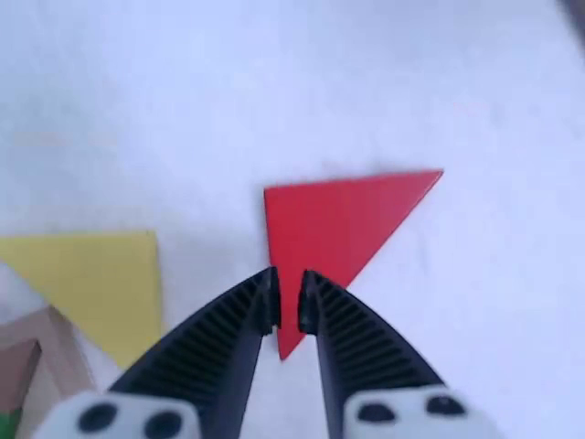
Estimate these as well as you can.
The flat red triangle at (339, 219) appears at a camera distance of 16 cm.
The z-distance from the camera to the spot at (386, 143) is 16 cm.
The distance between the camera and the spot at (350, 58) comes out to 16 cm.
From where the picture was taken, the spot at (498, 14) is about 15 cm away.
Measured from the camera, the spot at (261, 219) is 17 cm away.
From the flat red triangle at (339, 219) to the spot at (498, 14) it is 10 cm.
